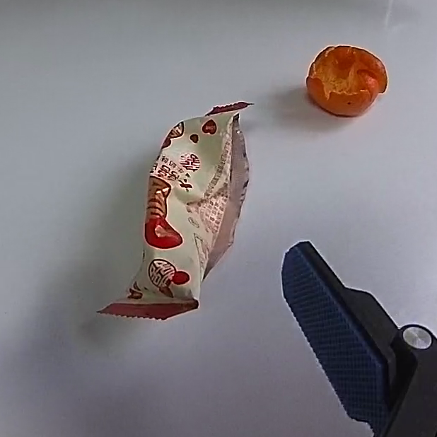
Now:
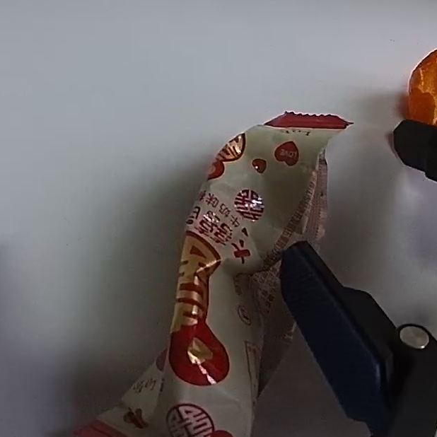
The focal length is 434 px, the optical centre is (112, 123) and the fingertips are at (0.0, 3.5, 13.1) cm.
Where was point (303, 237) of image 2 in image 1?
[230, 181]
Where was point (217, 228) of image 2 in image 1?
[169, 173]
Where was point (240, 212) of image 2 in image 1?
[184, 165]
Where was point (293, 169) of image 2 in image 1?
[214, 136]
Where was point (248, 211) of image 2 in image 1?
[189, 165]
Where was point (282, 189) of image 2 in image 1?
[210, 149]
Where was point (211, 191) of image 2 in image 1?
[163, 154]
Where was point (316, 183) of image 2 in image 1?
[231, 142]
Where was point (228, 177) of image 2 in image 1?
[174, 146]
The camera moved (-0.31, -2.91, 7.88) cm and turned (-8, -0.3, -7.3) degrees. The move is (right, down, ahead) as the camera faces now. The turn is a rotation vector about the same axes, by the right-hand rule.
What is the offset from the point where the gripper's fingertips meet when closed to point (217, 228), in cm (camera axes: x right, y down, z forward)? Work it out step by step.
In image 1: (169, 173)
Lens distortion: small
With the camera's turn undone = (169, 173) rotated by (8, 0.3, 7.3) degrees = (168, 119)
Disparity in y = 119 − 228 = -109 px
Pixels from centre = 119 − 123 = -4 px
Depth = (focal length × move down − pixels from centre × move ahead) / disparity = (434 × (-2.91) − (-4) × 7.88) / (-109) = (-1262.94 − (-31.52)) / (-109) = -1231.42 / (-109) = 11.3 cm
Right of the camera ≈ 2.9 cm
Down from the camera ≈ 2.8 cm
From the fingertips = (right, down, depth) − fingertips = (2.9, 2.8, 11.3) − (0.0, 3.5, 13.1) = (2.9, -0.7, -1.8) cm
Would the fingertips close on that exact spot? maybe
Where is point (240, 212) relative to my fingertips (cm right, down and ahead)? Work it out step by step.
In image 1: (184, 165)
Lens distortion: small
With the camera's turn undone = (184, 165) rotated by (8, 0.3, 7.3) degrees = (184, 113)
Disparity in y = 113 − 212 = -99 px
Pixels from centre = 113 − 123 = -10 px
Depth = (focal length × move down − pixels from centre × move ahead) / disparity = (434 × (-2.91) − (-10) × 7.88) / (-99) = (-1262.94 − (-78.8)) / (-99) = -1184.14 / (-99) = 12.0 cm
Right of the camera ≈ 3.7 cm
Down from the camera ≈ 2.5 cm
From the fingertips = (right, down, depth) − fingertips = (3.7, 2.5, 12.0) − (0.0, 3.5, 13.1) = (3.7, -1.0, -1.1) cm
Would the fingertips close on that exact spot? maybe
